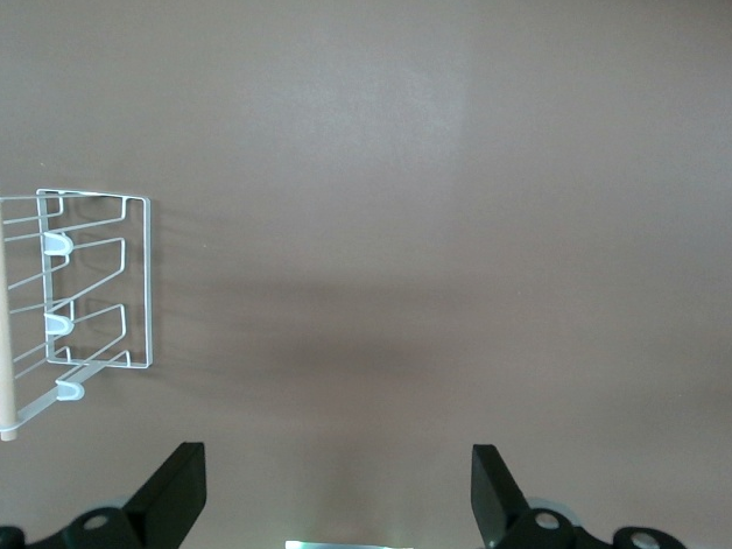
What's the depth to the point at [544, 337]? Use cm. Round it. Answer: 62 cm, roughly.
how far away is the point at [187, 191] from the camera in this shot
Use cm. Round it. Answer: I'd estimate 57 cm.
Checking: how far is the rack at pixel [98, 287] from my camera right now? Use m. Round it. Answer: The rack at pixel [98, 287] sits about 0.59 m away.
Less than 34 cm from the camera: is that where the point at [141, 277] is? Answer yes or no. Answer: No.
